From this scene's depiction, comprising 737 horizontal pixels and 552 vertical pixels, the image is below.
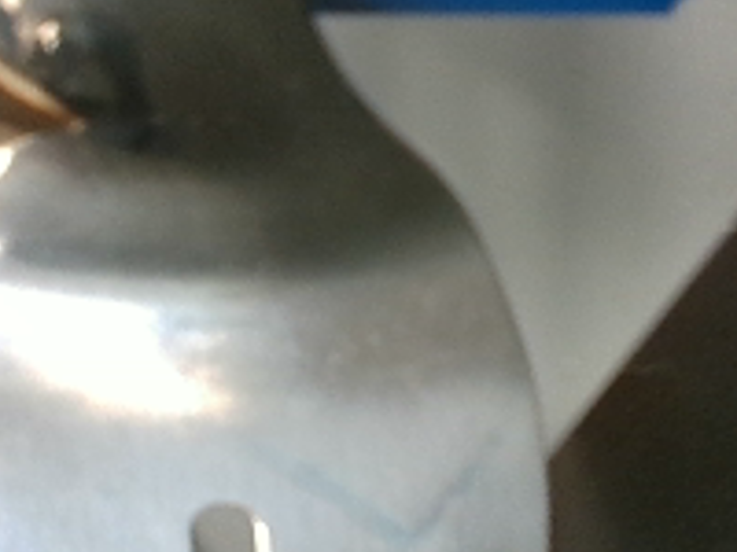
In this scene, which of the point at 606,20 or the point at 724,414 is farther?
the point at 724,414

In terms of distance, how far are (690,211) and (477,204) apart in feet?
0.10

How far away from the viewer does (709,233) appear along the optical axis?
154 millimetres

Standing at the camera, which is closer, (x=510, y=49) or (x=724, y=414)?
(x=510, y=49)

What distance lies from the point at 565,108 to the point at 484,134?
1.1 cm

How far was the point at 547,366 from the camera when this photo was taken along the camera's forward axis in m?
0.16

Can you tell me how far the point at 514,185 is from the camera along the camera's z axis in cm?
14.7

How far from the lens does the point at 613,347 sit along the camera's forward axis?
0.16 metres

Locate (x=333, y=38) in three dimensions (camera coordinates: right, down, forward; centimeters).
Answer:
(-0.4, -2.9, 13.6)

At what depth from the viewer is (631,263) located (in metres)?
0.15

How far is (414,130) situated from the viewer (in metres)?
0.14

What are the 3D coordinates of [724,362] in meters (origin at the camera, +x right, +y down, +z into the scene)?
(0.121, 0.029, 0.380)

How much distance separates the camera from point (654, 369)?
0.41 metres

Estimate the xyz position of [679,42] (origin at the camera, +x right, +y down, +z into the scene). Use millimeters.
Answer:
(39, -29, 140)

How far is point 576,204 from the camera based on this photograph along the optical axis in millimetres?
149

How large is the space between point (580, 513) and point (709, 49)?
0.29m

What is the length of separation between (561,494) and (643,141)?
0.965 ft

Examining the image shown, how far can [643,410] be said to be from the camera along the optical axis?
0.40m
